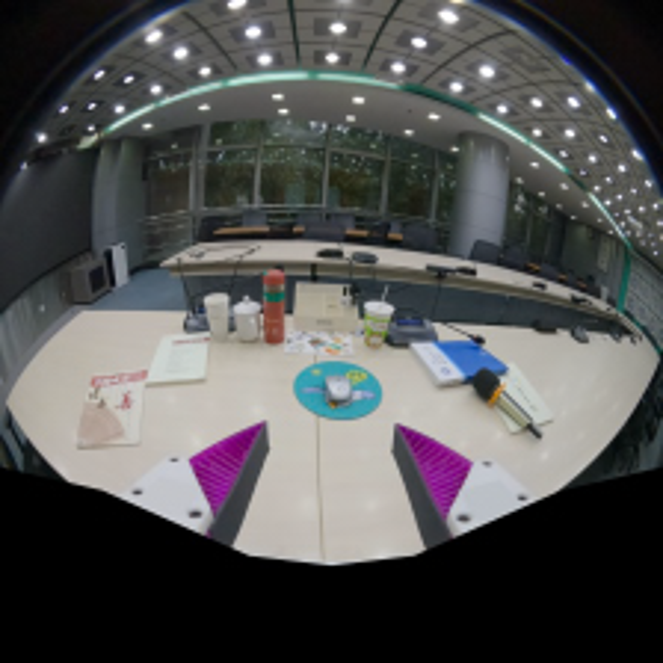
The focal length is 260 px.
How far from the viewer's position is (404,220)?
538.6 centimetres

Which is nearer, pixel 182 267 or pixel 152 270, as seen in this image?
pixel 182 267

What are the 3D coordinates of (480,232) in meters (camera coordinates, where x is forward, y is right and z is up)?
(3.508, 2.439, 1.610)

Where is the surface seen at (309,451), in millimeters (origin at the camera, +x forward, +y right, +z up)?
(462, -44, -233)

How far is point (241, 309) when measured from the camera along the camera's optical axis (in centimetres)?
74.6

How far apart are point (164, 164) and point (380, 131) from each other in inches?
183.39

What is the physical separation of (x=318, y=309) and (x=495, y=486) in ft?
2.83

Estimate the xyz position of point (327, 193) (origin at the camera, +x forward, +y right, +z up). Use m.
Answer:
(4.904, -0.102, 2.866)

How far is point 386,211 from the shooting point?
5242mm

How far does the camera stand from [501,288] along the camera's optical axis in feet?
6.66

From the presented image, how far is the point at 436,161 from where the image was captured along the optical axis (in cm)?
468.0

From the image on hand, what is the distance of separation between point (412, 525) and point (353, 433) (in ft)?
0.78

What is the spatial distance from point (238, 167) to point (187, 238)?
184.2cm

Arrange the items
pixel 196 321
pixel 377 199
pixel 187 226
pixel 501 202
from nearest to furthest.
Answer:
pixel 196 321
pixel 501 202
pixel 187 226
pixel 377 199

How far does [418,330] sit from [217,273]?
1.58 m

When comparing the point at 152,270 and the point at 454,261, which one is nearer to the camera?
the point at 454,261

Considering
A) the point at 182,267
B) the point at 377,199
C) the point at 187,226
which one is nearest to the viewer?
the point at 182,267

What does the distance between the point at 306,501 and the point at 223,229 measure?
4.13 meters

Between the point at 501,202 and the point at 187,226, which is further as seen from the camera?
the point at 187,226

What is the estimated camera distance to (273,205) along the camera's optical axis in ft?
15.84

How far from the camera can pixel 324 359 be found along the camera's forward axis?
2.452 feet

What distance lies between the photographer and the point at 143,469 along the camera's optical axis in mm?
338

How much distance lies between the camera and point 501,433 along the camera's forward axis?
1.634ft
